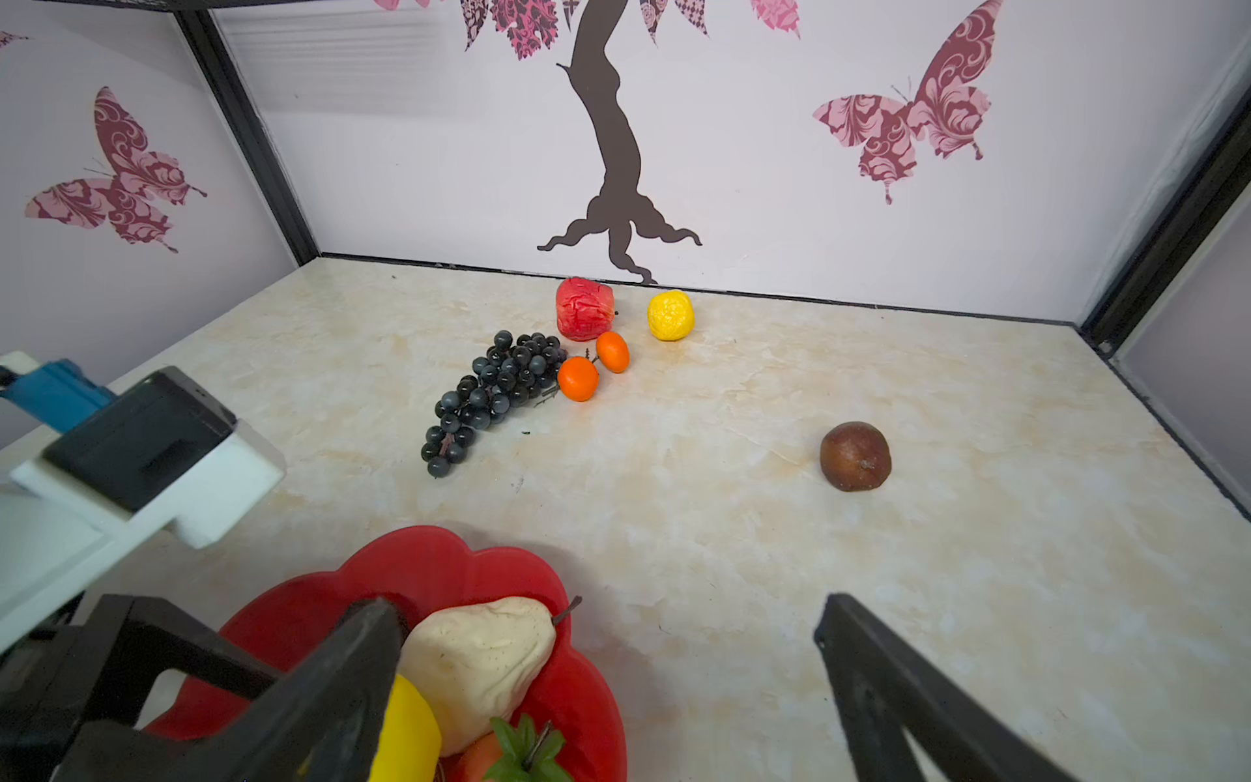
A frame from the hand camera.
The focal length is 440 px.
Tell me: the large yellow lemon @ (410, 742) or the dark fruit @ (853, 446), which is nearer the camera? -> large yellow lemon
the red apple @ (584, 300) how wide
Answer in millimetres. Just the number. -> 67
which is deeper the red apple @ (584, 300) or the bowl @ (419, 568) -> red apple
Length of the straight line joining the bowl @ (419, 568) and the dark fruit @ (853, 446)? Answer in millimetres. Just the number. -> 330
